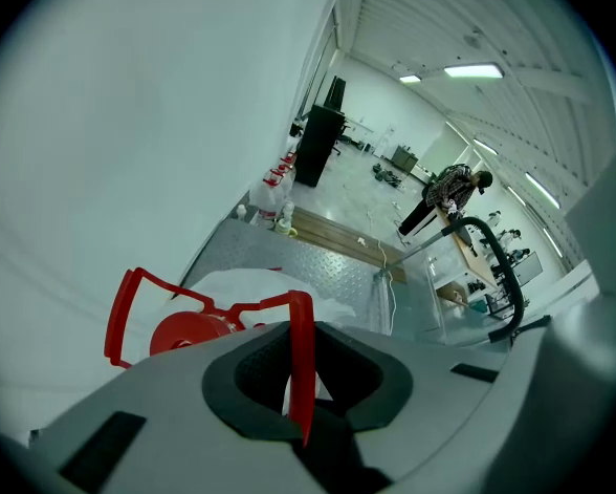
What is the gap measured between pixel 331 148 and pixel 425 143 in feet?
17.212

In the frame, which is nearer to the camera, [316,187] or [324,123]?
[324,123]

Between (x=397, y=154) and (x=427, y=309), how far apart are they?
6.230m

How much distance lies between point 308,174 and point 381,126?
14.818 feet

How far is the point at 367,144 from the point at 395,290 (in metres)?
5.440

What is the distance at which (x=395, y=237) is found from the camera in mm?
2287

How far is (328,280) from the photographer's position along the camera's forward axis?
862 mm

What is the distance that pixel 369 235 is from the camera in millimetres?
2068

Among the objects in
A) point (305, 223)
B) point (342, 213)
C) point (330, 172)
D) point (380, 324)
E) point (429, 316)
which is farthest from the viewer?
point (330, 172)

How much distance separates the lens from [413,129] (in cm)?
413.0

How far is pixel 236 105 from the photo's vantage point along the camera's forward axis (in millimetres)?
511

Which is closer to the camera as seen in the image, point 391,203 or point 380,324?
point 380,324

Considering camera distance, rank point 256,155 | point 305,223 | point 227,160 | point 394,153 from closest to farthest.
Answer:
point 227,160, point 256,155, point 305,223, point 394,153

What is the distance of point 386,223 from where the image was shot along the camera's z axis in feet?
7.948

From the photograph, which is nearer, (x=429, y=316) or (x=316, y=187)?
(x=429, y=316)

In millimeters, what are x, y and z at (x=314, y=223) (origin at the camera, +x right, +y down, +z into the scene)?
(71, -241, 1636)

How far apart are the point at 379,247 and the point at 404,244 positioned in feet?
2.638

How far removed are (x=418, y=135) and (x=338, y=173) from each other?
423.3cm

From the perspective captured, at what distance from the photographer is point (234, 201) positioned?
96.0 centimetres

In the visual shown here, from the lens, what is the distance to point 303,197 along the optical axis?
2.055m

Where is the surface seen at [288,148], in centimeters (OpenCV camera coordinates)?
(-26.6, -140.7, 203.1)

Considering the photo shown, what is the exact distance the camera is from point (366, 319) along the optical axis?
80.2 cm

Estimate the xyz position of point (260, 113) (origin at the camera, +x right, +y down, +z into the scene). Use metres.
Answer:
(-0.281, -0.812, 0.768)
